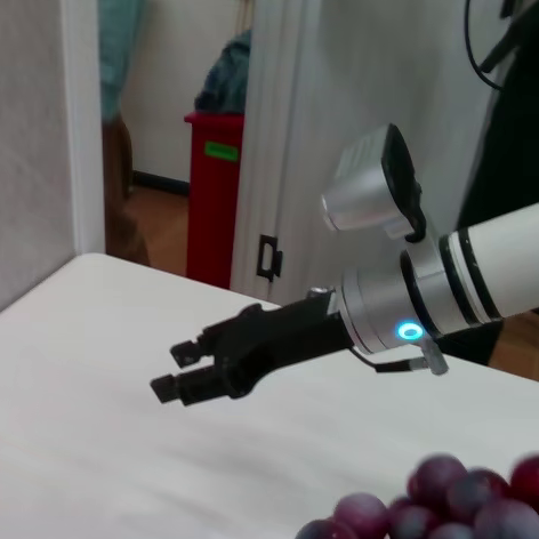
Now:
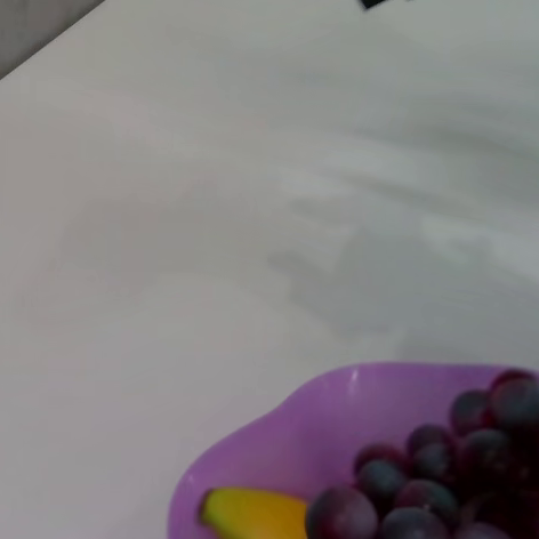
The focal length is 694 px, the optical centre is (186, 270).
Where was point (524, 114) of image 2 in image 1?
[275, 439]
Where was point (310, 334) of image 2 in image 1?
out of view
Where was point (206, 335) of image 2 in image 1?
out of view
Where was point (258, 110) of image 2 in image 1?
[81, 425]
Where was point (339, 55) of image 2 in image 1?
[148, 378]
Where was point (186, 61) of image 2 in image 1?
[29, 376]
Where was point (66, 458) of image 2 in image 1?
out of view
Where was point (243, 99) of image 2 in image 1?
[71, 415]
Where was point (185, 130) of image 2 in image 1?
[21, 442]
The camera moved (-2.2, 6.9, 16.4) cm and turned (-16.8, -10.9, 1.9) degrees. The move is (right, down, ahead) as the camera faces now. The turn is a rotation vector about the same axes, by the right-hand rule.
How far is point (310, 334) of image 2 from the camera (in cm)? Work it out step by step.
Same point in image 1: out of view, so can't triangulate
Estimated depth ≈ 38.9 cm
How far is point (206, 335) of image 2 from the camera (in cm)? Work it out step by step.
Same point in image 1: out of view, so can't triangulate
Estimated depth ≈ 39.6 cm
